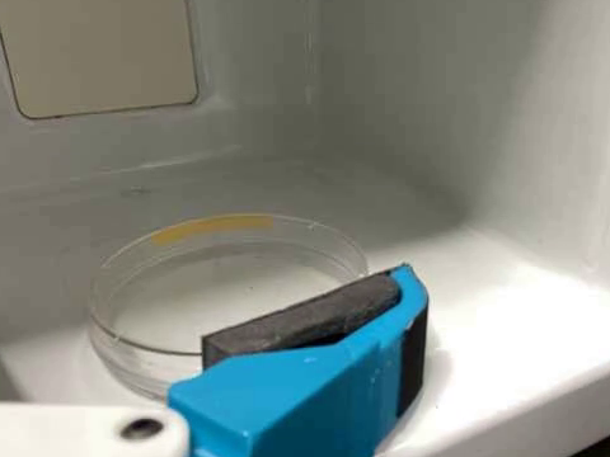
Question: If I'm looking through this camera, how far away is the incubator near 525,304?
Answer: 204 millimetres

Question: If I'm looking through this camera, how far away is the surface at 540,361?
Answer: 176 millimetres

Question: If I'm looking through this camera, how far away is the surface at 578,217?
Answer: 200 millimetres

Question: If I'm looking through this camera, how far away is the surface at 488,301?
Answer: 207 millimetres

